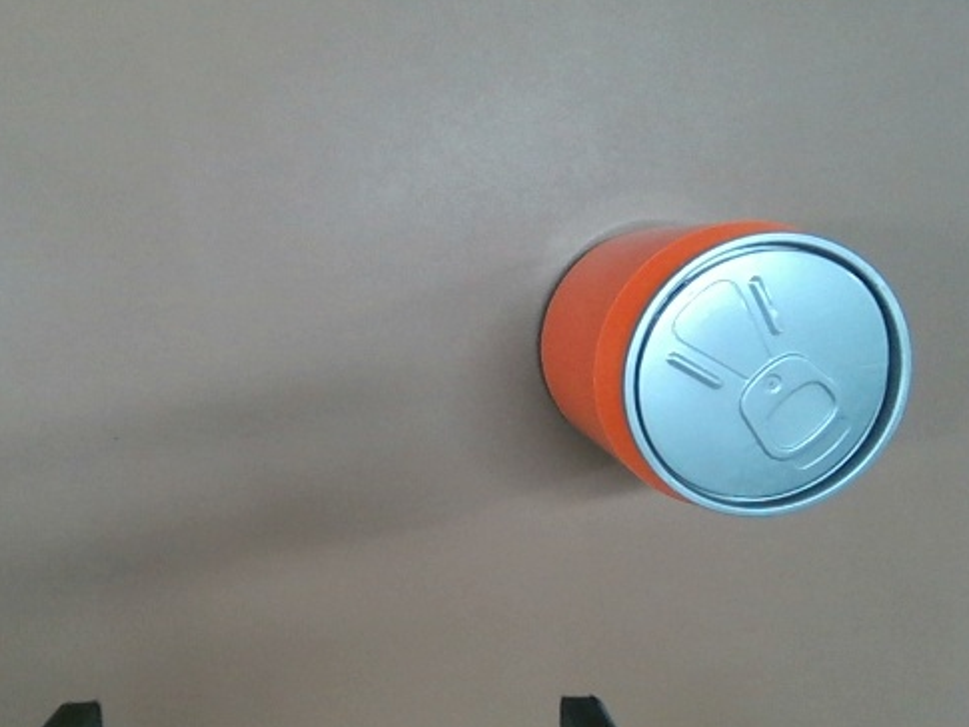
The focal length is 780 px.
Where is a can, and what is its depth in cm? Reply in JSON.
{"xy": [732, 356], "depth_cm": 43.2}
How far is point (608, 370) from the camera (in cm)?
45.7
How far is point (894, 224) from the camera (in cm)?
60.7
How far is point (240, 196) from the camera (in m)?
0.61
